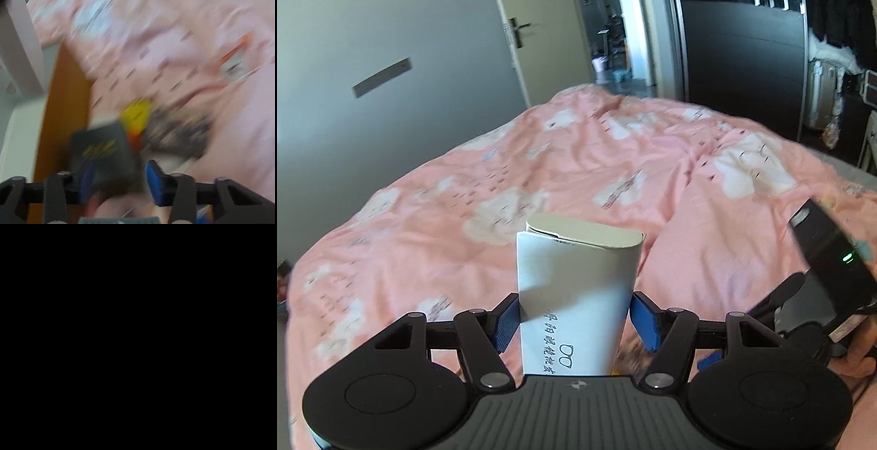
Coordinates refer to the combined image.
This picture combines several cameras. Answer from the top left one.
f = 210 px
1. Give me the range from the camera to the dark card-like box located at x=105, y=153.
about 0.209 m
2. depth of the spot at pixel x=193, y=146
about 0.266 m
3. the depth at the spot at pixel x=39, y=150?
about 0.215 m
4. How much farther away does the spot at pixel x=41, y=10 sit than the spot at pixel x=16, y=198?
about 0.644 m
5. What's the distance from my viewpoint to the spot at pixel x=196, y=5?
about 0.406 m
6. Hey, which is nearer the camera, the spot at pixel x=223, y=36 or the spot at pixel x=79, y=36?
the spot at pixel x=223, y=36
